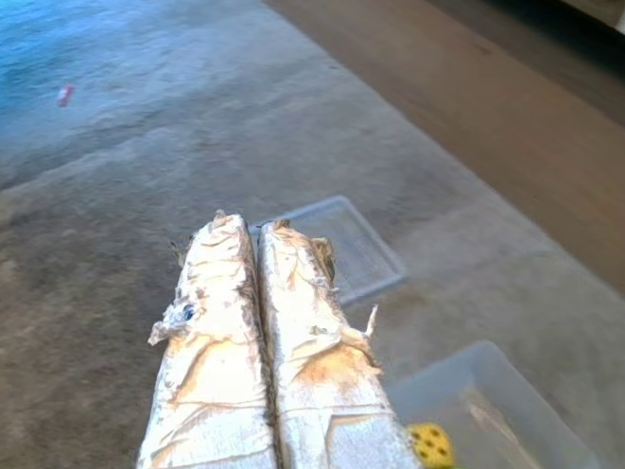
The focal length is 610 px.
Q1. What is the depth value of the spot at x=225, y=71?
1: 2.5 metres
2: 1.2 metres
A1. 2

Q2. Could you figure out which of the spot at x=199, y=155 and the spot at x=93, y=3 is farther away?
1: the spot at x=199, y=155
2: the spot at x=93, y=3
A2. 2

Q3. The spot at x=234, y=106 — depth?
1: 2.2 metres
2: 1.2 metres
A3. 2

Q4. Along the viewing direction, how far away is the spot at x=405, y=76?
1: 4.2 metres
2: 1.3 metres
3: 7.7 metres
4: 2.3 metres
A4. 2

Q5. What depth would a depth sensor at the camera report for the spot at x=607, y=8?
1: 0.6 metres
2: 1.2 metres
A5. 2

Q6. How far is the spot at x=247, y=96 from me, looking through this camera?
1: 1.2 metres
2: 0.6 metres
A6. 1

Q7. Please compute the straight-line distance between the spot at x=405, y=76 and the spot at x=247, y=96.
1: 0.3 metres
2: 0.2 metres
A7. 1

